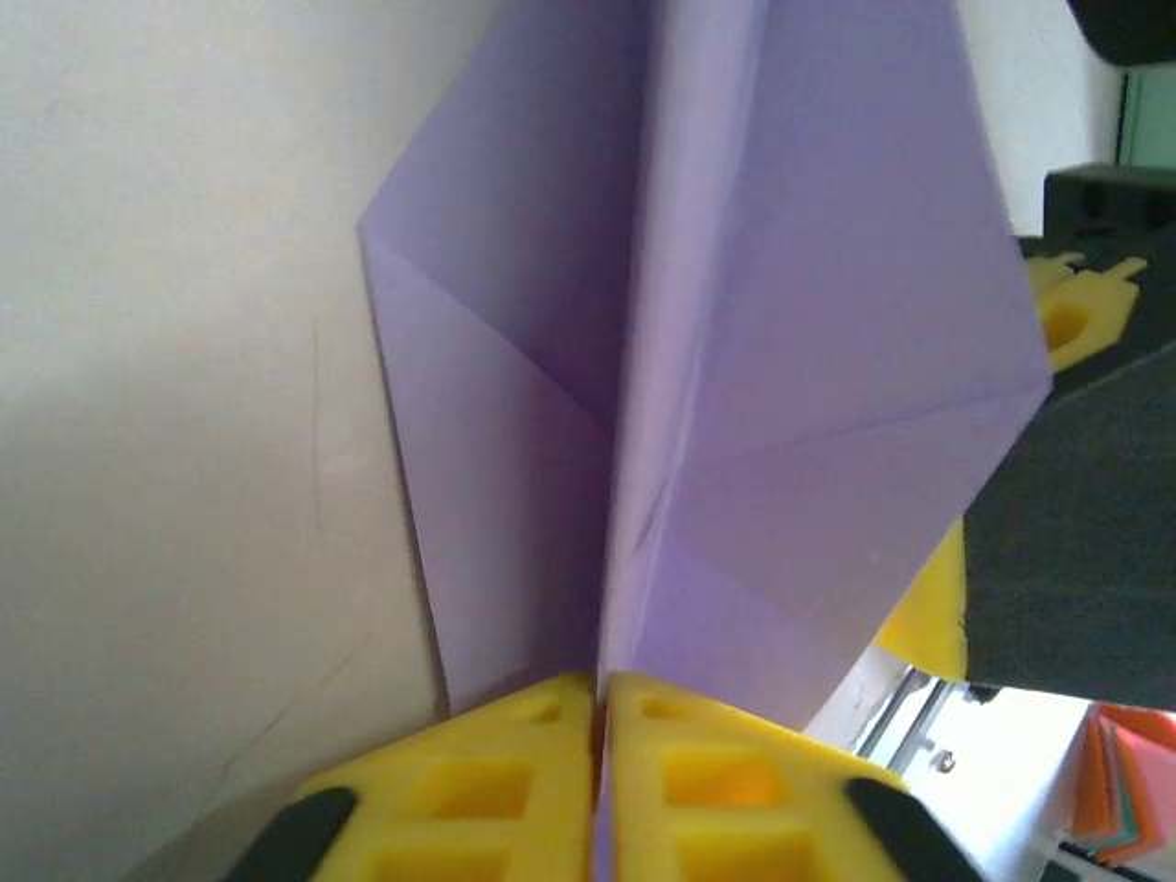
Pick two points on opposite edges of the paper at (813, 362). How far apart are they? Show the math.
True size ≈ 7.5 cm
Opposite edges: (384, 362), (1046, 362)
Size in pixels = 1046 - 384 = 662 px
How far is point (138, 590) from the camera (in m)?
0.07
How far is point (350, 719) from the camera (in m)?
0.09
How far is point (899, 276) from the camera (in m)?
0.08
